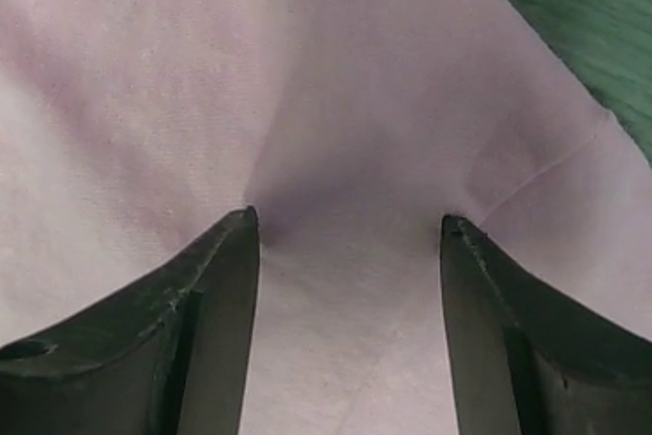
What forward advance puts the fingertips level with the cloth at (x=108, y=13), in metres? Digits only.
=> 0.03
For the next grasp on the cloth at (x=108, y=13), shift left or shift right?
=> left
